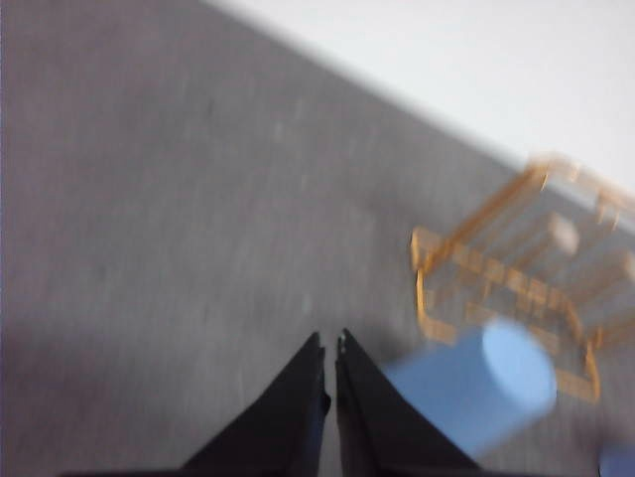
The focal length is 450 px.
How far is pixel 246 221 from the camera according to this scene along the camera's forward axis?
39.6cm

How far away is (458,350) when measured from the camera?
0.930ft

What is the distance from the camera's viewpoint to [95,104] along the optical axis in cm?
39.6

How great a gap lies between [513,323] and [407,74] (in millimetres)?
428

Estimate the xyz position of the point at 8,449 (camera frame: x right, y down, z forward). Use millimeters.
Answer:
(-156, 103, 217)

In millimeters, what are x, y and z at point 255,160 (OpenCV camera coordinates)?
(-76, -78, 456)

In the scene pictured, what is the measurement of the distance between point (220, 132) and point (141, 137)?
0.083m

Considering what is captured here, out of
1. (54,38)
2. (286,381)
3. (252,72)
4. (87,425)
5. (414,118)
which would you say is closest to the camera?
(286,381)

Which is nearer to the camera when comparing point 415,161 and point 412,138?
point 415,161

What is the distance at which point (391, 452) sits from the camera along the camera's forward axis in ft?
0.236

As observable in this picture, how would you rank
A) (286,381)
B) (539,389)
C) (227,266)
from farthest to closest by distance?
(227,266) > (539,389) > (286,381)

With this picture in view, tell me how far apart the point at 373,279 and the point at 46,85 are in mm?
330

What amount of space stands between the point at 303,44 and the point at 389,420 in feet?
2.315

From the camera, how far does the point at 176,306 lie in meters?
0.311

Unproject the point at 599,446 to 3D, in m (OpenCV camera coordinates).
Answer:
(0.257, 0.199, 0.431)

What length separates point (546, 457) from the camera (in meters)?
0.388

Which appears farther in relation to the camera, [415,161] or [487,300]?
[415,161]

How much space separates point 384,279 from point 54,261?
273 millimetres

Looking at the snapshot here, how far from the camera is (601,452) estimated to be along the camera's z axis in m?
0.427

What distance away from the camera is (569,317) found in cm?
55.3

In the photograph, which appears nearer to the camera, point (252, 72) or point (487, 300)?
point (487, 300)

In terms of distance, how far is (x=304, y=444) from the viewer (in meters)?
0.079

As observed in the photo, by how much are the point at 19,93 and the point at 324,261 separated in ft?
0.935
